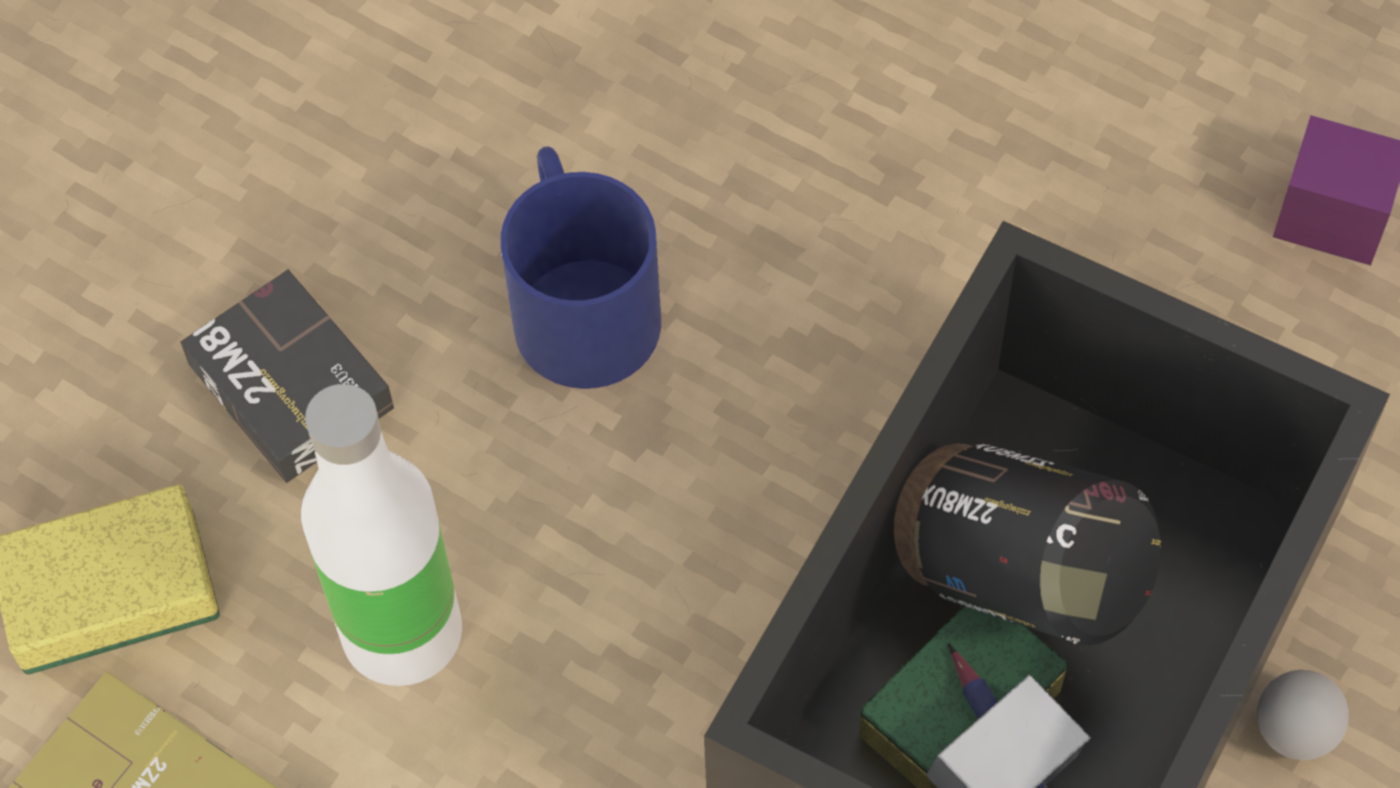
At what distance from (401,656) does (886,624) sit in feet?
0.78

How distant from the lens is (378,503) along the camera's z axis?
48.94 inches

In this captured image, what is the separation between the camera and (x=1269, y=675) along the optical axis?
4.541 feet

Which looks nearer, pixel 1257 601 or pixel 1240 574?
pixel 1257 601

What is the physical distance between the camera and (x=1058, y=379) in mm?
1438

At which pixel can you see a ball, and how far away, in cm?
[1302,714], 133.1 cm

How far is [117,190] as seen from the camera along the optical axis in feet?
5.00

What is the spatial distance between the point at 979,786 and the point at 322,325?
1.376ft

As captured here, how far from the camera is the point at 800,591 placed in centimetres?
127.9

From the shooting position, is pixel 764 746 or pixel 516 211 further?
pixel 516 211

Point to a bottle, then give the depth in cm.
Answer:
(377, 545), 125.8 cm

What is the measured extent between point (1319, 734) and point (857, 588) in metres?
0.23

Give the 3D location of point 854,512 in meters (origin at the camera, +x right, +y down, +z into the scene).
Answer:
(0.071, 0.054, 1.296)

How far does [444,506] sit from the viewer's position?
143.5 centimetres

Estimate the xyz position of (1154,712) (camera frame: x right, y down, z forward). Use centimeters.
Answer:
(22.0, 15.4, 137.3)

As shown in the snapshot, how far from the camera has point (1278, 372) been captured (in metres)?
1.33

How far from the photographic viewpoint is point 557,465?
1.44 metres

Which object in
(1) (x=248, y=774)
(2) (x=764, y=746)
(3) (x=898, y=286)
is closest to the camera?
(2) (x=764, y=746)

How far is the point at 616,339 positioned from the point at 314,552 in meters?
0.22
